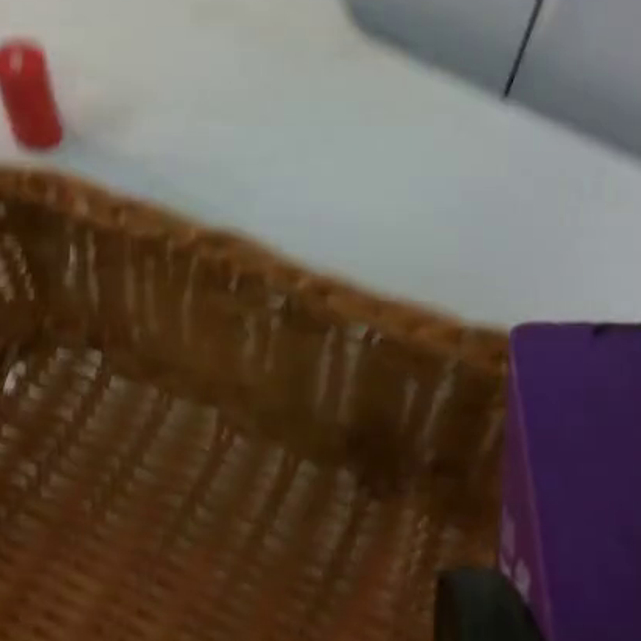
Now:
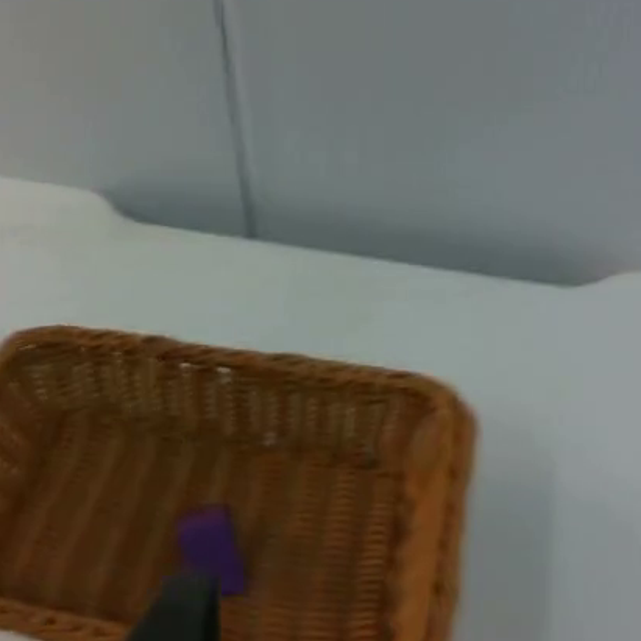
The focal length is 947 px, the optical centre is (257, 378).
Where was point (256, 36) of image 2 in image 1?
out of view
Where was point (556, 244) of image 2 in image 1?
out of view
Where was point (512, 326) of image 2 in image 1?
out of view
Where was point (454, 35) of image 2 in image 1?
out of view
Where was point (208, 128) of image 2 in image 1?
out of view
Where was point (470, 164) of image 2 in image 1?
out of view
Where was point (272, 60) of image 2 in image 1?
out of view
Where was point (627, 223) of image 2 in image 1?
out of view
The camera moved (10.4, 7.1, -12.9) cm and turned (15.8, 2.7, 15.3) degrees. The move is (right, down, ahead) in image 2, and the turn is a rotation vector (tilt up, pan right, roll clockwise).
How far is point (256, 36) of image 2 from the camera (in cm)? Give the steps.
Same point in image 1: out of view, so can't triangulate
Estimated depth ≈ 63.5 cm
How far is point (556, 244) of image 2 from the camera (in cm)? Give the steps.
Same point in image 1: out of view, so can't triangulate
Estimated depth ≈ 68.5 cm
